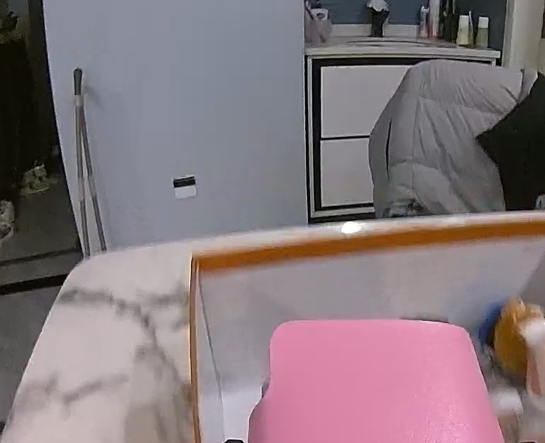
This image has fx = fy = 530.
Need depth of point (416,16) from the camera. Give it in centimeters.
Roughly 233.2 centimeters.
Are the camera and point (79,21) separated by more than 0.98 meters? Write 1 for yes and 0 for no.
1
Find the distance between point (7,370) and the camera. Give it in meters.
I'd estimate 1.627 meters.
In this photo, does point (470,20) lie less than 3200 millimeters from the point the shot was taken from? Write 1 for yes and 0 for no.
1
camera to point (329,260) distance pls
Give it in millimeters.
I'd estimate 376 millimeters.
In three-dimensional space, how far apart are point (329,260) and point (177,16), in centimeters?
approx 159.7 centimeters
